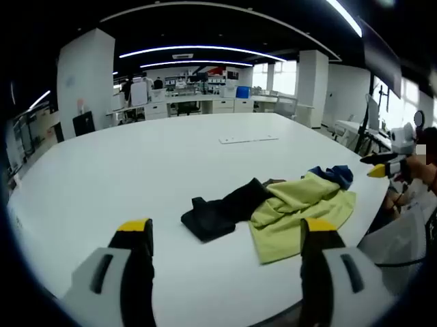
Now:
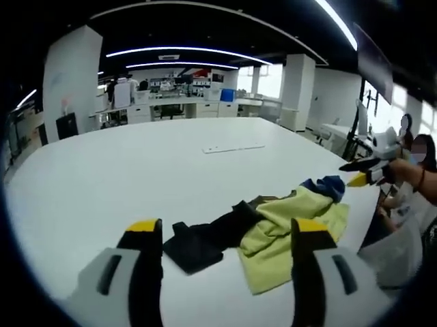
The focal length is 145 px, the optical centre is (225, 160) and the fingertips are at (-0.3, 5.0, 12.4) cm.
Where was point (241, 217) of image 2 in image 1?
[253, 192]
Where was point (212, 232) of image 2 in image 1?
[225, 206]
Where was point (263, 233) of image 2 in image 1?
[272, 208]
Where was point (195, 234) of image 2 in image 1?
[211, 208]
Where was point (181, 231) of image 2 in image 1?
[198, 205]
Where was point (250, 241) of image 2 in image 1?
[260, 215]
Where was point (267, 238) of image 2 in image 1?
[276, 213]
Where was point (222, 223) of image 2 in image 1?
[235, 197]
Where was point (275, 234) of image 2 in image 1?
[283, 211]
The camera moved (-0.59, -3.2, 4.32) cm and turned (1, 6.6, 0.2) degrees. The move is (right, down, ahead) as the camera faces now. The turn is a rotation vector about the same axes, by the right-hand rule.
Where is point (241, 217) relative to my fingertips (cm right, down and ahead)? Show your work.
Same point in image 1: (253, 192)
Lens distortion: too large to triangulate
Estimated depth ≈ 24.0 cm
Right of the camera ≈ 3.0 cm
Down from the camera ≈ 9.9 cm
From the fingertips = (right, down, depth) − fingertips = (3.0, 9.9, 24.0) − (-0.3, 5.0, 12.4) = (3.3, 4.9, 11.6) cm
Is that point where the fingertips would close? no
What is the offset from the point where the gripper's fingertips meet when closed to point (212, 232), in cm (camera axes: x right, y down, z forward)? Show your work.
Same point in image 1: (225, 206)
Lens distortion: too large to triangulate
Estimated depth ≈ 23.4 cm
Right of the camera ≈ -2.3 cm
Down from the camera ≈ 12.8 cm
From the fingertips = (right, down, depth) − fingertips = (-2.3, 12.8, 23.4) − (-0.3, 5.0, 12.4) = (-2.0, 7.8, 11.0) cm
Is that point where the fingertips would close? no
